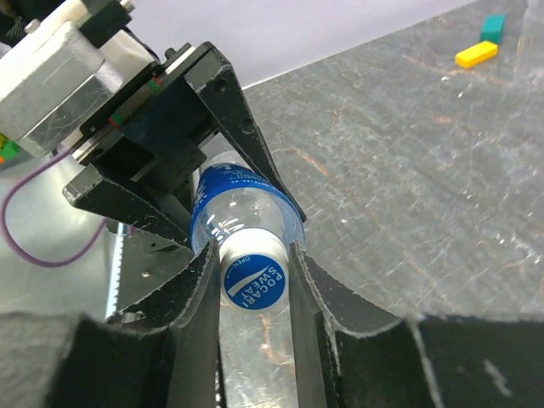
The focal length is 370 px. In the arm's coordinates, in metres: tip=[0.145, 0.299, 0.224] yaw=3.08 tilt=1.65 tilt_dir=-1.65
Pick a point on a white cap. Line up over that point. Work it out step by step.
White cap: pixel (252, 251)
Where the gripper would land: (256, 246)
Error right in the image ≈ 0.000 m
Error up in the image ≈ -0.006 m
Image right, in the arm's axes = (cos(yaw), sin(yaw)) = (cos(3.08), sin(3.08)) = (-0.998, 0.062)
Image up, in the arm's axes = (-sin(yaw), cos(yaw)) = (-0.062, -0.998)
Move = error right × image right + error up × image up = 0.000 × (-0.998, 0.062) + (-0.006) × (-0.062, -0.998) = (0.000, 0.006) m
New position = tip + move = (0.145, 0.299) + (0.000, 0.006) = (0.145, 0.305) m
Length of the move = √(0.000² + 0.006²) = 0.006 m
Already lined up (within 0.02 m)? 0.006 < 0.02, so yes
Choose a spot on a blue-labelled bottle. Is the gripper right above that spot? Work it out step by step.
Blue-labelled bottle: pixel (245, 216)
Where the gripper would land: (256, 246)
Error right in the image ≈ -0.007 m
Error up in the image ≈ 0.024 m
Image right, in the arm's axes = (cos(yaw), sin(yaw)) = (cos(3.08), sin(3.08)) = (-0.998, 0.062)
Image up, in the arm's axes = (-sin(yaw), cos(yaw)) = (-0.062, -0.998)
Move = error right × image right + error up × image up = -0.007 × (-0.998, 0.062) + 0.024 × (-0.062, -0.998) = (0.005, -0.024) m
New position = tip + move = (0.145, 0.299) + (0.005, -0.024) = (0.150, 0.275) m
Length of the move = √(0.005² + (-0.024)²) = 0.025 m
Lined up (within 0.02 m)? 0.025 ≥ 0.02, so no
